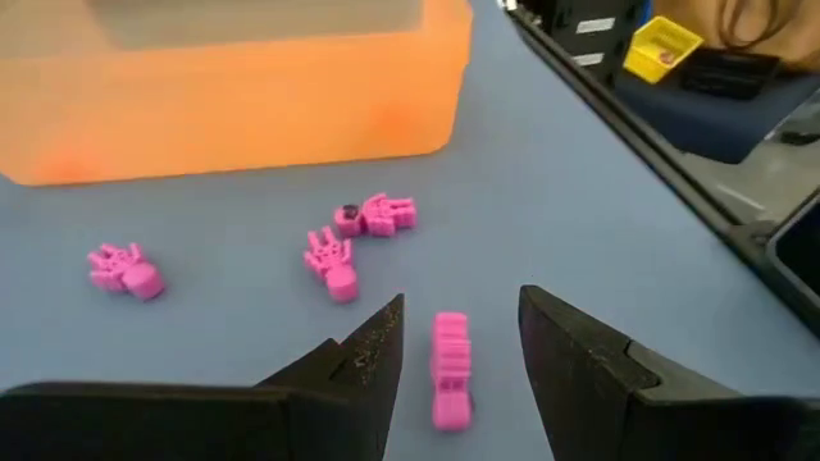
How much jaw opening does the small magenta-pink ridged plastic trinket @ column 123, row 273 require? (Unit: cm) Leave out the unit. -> 2.0
